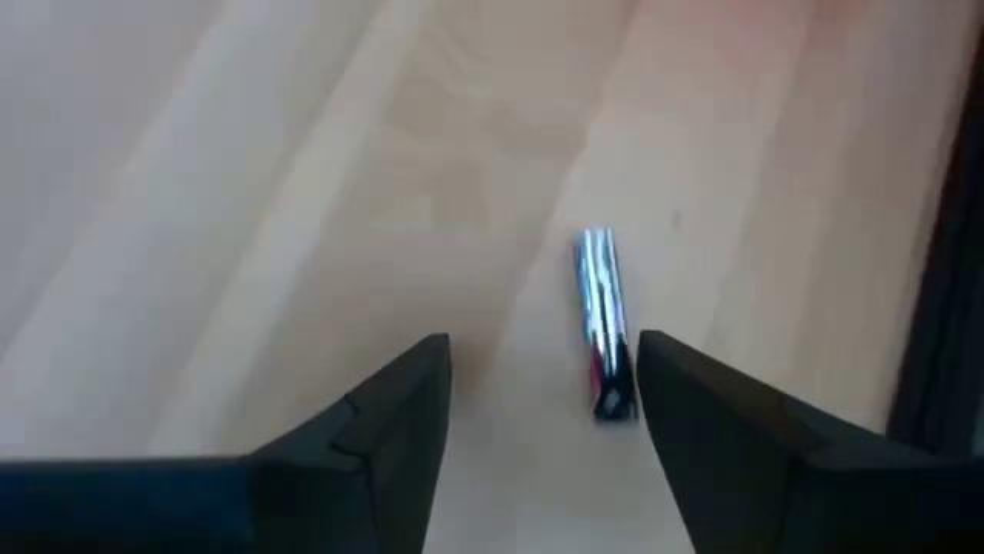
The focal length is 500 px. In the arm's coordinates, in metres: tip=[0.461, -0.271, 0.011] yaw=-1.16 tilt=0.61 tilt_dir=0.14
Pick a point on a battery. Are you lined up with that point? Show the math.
Battery: at (601, 320)
Going straight down, the gripper lands at: (527, 362)
Error right in the picture ≈ 0.017 m
Error up in the picture ≈ 0.009 m
Picture right, in the arm's axes = (cos(yaw), sin(yaw)) = (cos(-1.16), sin(-1.16)) = (0.399, -0.917)
Picture up, in the arm's axes = (-sin(yaw), cos(yaw)) = (0.917, 0.399)
Move = error right × picture right + error up × picture up = 0.017 × (0.399, -0.917) + 0.009 × (0.917, 0.399) = (0.015, -0.012) m
Target = tip + move = (0.461, -0.271) + (0.015, -0.012) = (0.476, -0.283) m
Distance to move = √(0.015² + (-0.012)²) = 0.019 m
Lined up (within 0.02 m)? 0.019 < 0.02, so yes
